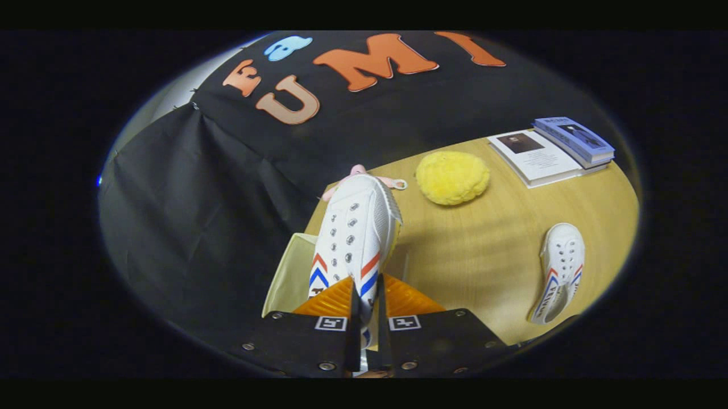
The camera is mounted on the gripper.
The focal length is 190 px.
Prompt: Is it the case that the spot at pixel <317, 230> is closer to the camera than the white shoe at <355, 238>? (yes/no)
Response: no

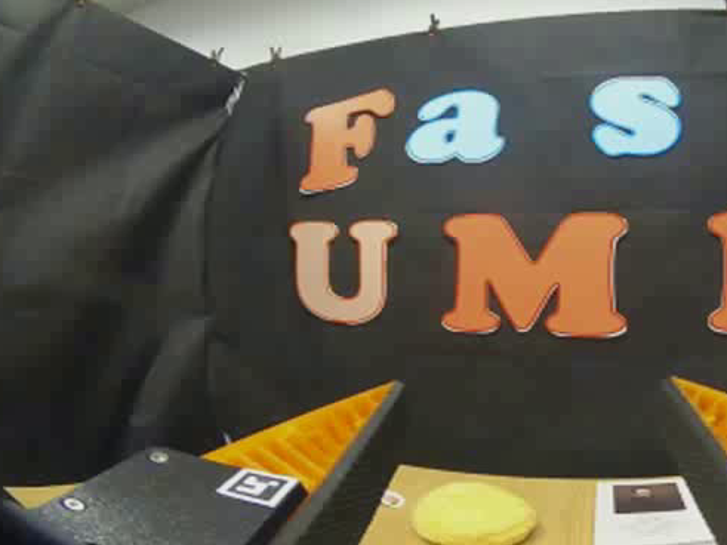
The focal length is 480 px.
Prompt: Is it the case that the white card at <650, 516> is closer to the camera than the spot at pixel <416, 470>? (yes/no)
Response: yes

